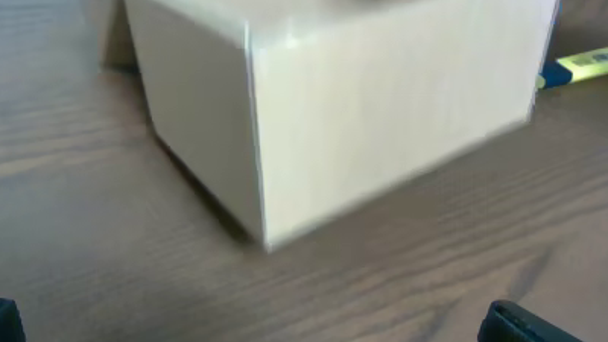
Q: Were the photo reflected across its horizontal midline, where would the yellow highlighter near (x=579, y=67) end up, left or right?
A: Right
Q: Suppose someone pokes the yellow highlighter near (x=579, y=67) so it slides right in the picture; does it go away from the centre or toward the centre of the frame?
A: Away from the centre
